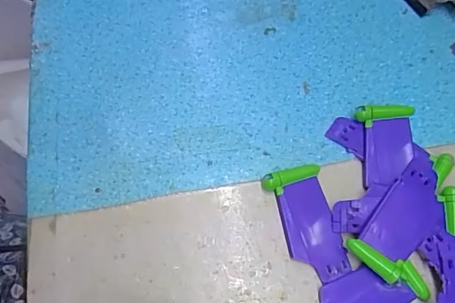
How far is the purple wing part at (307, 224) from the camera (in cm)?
29.6
